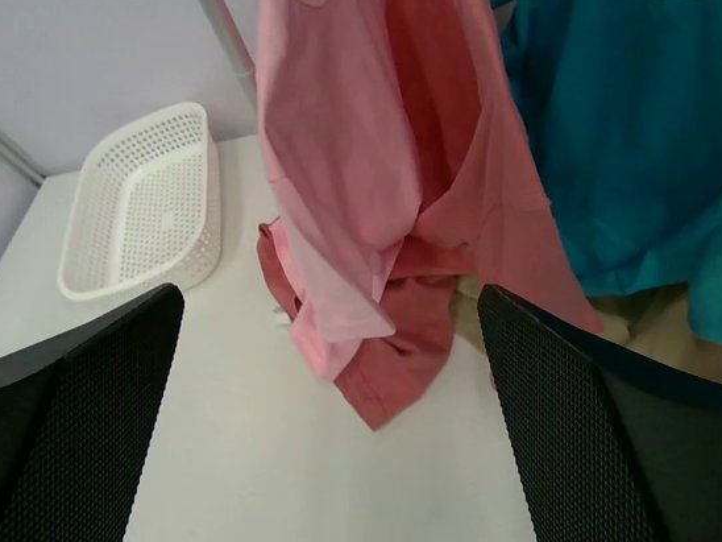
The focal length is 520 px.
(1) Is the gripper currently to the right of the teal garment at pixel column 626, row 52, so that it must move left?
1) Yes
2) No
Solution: 2)
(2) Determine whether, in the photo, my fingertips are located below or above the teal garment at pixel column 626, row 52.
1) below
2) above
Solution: 1)
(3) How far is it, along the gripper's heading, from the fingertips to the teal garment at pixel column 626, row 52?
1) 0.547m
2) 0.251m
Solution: 2)
